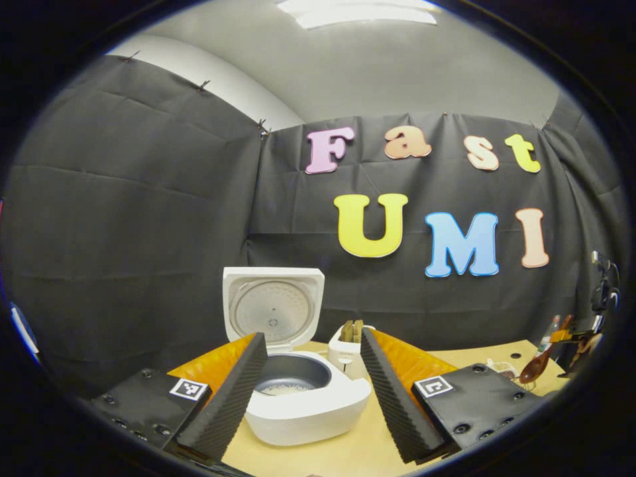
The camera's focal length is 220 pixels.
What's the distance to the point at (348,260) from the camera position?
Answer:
Approx. 953 mm
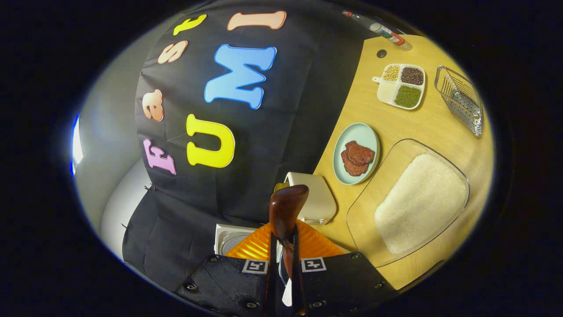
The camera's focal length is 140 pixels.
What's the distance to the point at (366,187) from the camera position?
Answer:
Approx. 355 mm
